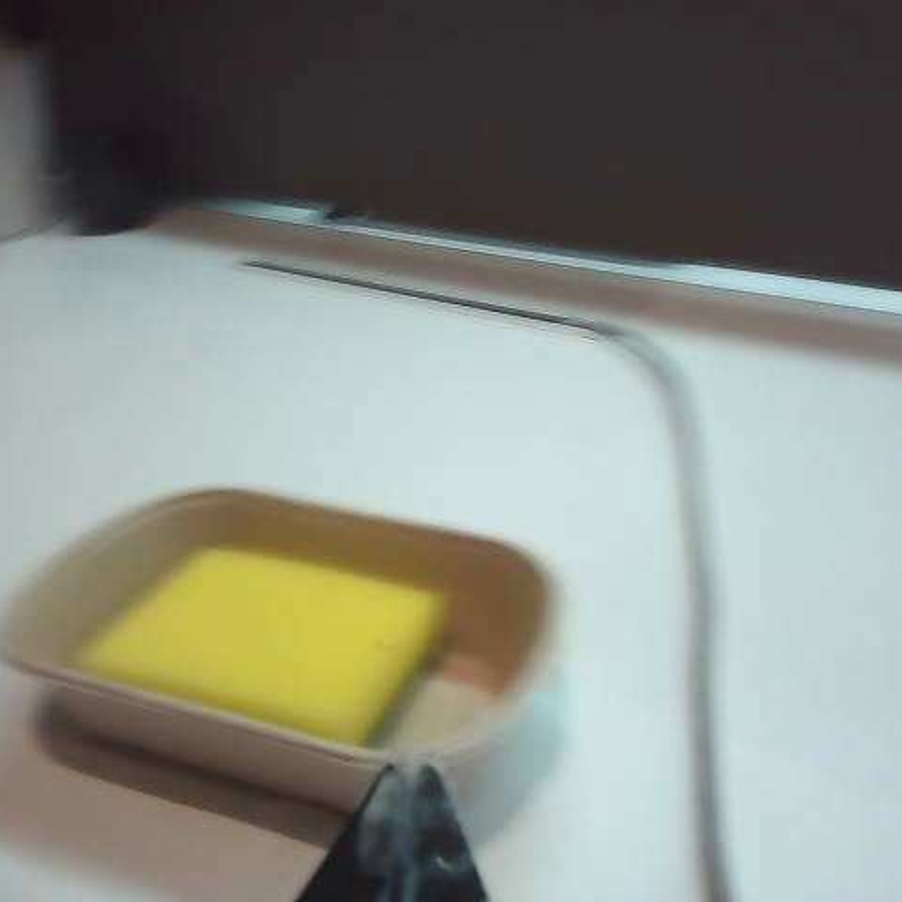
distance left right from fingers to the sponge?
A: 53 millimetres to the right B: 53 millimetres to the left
B
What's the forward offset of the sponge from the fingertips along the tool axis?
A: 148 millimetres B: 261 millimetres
A
